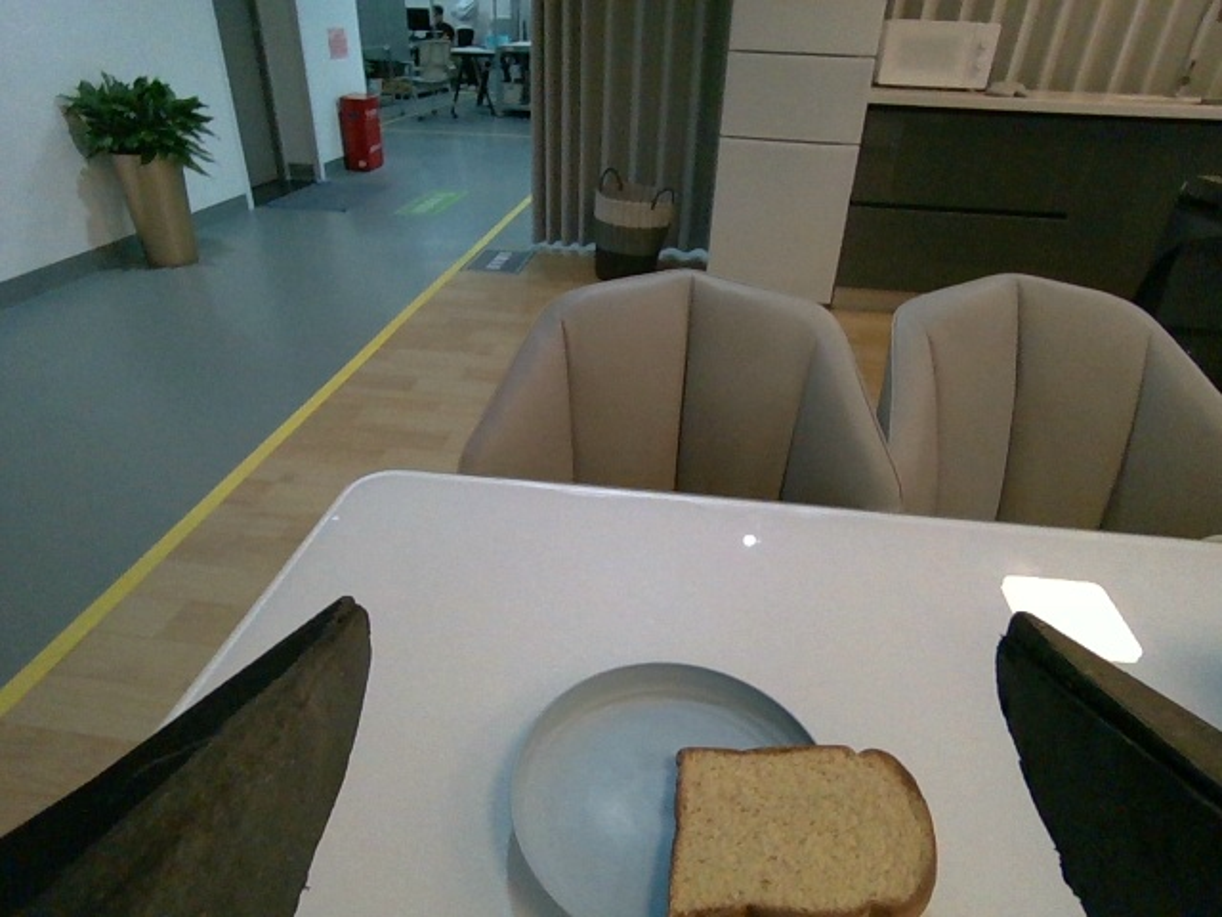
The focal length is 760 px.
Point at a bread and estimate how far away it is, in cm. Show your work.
Location: (816, 830)
Endpoints: (676, 831), (932, 831)
Apparent size = 932 - 676 = 256 px
Actual size ~ 13.9 cm
Distance = focal length * actual size / apparent size = 760 * 13.9 / 256 = 41.3 cm
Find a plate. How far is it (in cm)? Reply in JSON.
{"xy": [592, 791], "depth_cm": 47.6}
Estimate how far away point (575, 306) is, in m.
0.850
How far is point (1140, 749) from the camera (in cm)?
7.5
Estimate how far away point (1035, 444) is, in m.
0.912
